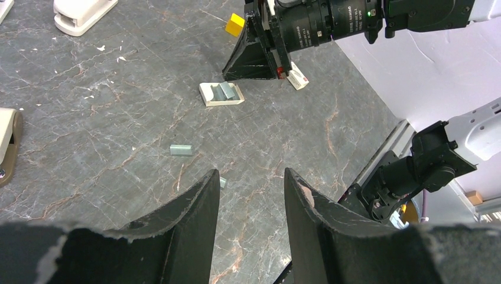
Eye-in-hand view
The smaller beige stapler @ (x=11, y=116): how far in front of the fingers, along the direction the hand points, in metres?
0.067 metres.
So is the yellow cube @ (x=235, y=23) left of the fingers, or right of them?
Left.
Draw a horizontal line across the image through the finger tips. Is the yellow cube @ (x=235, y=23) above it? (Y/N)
Y.
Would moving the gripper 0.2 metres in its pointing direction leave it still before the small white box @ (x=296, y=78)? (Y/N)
Y.
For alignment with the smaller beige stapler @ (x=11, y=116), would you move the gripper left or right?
Left.
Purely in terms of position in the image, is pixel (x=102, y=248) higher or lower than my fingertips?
Lower.
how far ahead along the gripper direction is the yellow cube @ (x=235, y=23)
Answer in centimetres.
37.1 centimetres.
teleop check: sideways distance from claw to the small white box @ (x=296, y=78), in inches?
Right: 3.4 inches.
